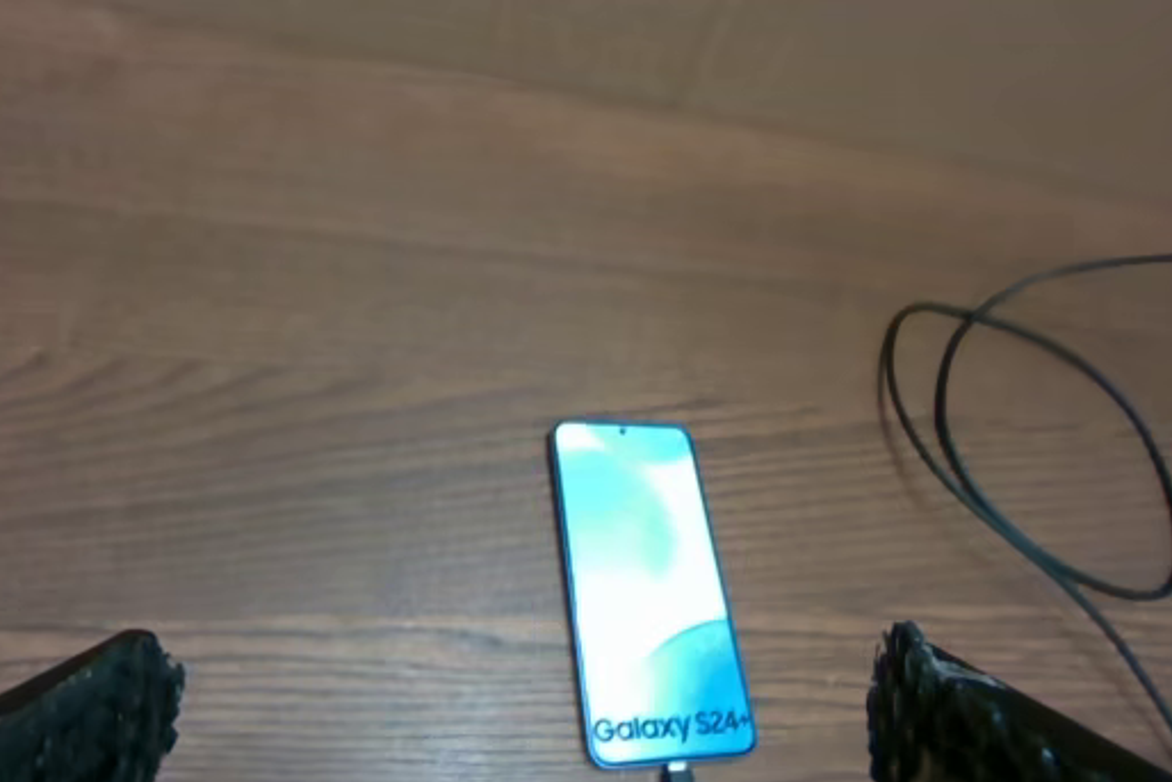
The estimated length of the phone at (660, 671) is 0.156 metres.
